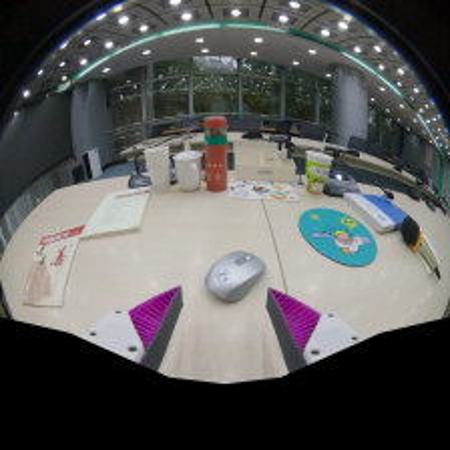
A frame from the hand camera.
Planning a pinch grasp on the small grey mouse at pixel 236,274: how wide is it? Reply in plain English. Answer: The real width of the small grey mouse at pixel 236,274 is roughly 5.7 cm.
